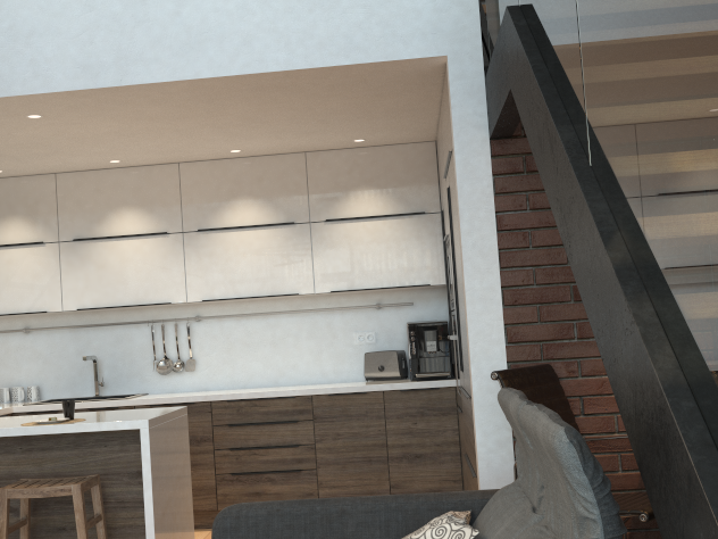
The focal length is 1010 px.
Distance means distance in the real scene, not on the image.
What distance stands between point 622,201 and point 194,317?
202 inches

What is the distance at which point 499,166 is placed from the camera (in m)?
4.54

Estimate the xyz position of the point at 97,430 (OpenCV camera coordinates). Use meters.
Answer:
(-1.20, 0.74, 4.56)

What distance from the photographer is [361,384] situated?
6372 millimetres

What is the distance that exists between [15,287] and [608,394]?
414 cm

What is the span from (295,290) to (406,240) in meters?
0.80

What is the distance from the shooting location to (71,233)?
22.1ft

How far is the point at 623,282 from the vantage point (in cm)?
197

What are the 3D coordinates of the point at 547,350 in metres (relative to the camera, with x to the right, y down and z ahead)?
(0.82, 0.36, 4.48)

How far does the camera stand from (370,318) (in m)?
6.93

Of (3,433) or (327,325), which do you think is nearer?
(3,433)

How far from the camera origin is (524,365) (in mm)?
4481

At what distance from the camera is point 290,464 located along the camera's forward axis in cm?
631

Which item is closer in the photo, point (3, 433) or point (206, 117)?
point (3, 433)

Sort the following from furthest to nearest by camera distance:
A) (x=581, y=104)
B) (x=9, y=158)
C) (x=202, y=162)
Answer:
1. (x=202, y=162)
2. (x=9, y=158)
3. (x=581, y=104)

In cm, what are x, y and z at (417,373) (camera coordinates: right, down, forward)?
(37, 66, 639)

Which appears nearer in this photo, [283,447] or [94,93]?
[94,93]

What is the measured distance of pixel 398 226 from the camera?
6.63 meters

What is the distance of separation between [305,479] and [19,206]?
2.68 m

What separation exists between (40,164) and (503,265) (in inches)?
133

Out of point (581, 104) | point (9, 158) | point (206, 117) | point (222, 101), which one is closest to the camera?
point (581, 104)

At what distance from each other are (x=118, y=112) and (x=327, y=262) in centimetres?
196

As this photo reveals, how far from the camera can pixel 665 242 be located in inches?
70.1
